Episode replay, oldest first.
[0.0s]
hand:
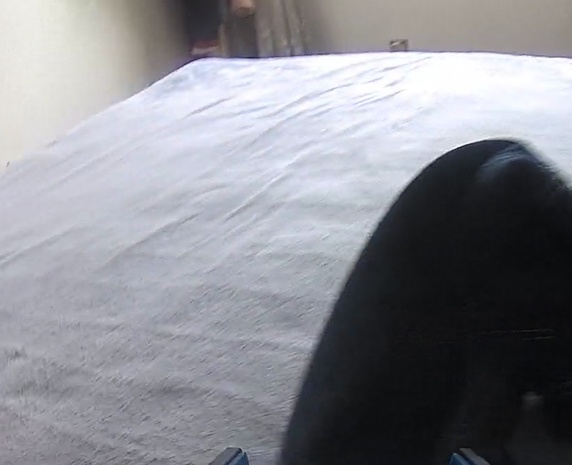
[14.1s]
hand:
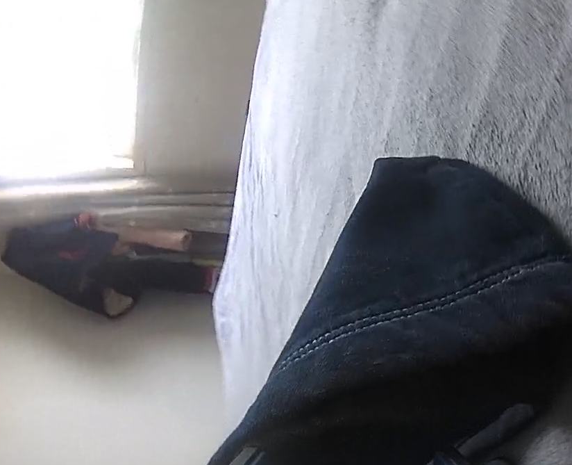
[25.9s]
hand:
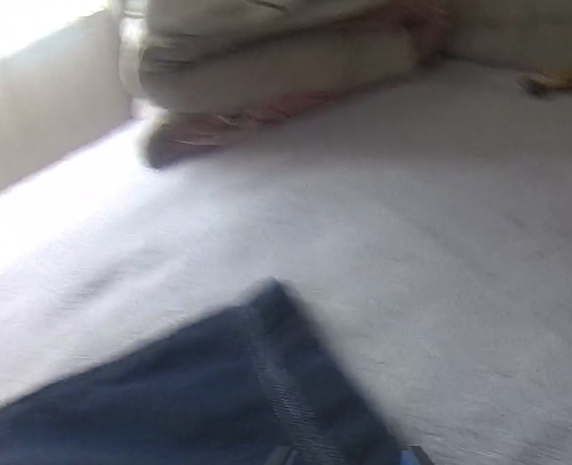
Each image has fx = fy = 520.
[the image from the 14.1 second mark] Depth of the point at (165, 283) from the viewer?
I'd estimate 2735 millimeters.
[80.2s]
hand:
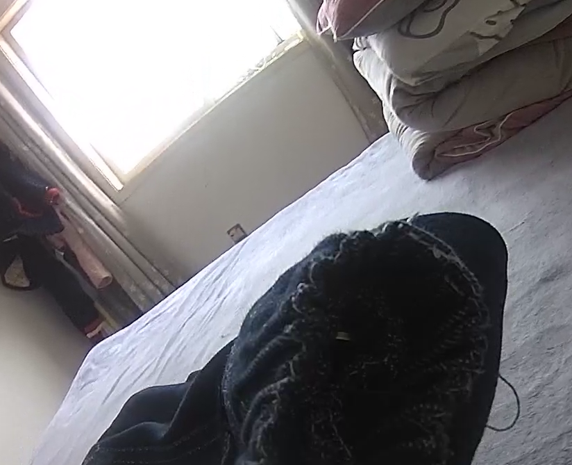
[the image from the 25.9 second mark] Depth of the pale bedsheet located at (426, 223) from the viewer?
It's roughly 358 millimeters from the lens.
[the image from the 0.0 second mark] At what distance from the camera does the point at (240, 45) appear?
Roughly 2453 millimeters.
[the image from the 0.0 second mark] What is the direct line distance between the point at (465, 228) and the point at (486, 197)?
I get 17 millimeters.
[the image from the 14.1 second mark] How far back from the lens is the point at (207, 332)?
Looks like 2684 millimeters.
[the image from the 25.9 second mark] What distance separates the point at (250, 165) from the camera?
It's roughly 617 millimeters from the lens.
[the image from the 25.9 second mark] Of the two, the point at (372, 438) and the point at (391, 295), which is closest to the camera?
The nearer one is the point at (372, 438).
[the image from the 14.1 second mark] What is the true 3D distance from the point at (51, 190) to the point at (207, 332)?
Straight line: 1148 millimeters.
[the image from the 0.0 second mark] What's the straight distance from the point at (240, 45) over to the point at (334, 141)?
Somewhere around 1901 millimeters.
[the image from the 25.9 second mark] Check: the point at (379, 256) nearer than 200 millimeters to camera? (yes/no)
no
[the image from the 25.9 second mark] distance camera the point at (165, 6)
About 670 millimeters from the camera.
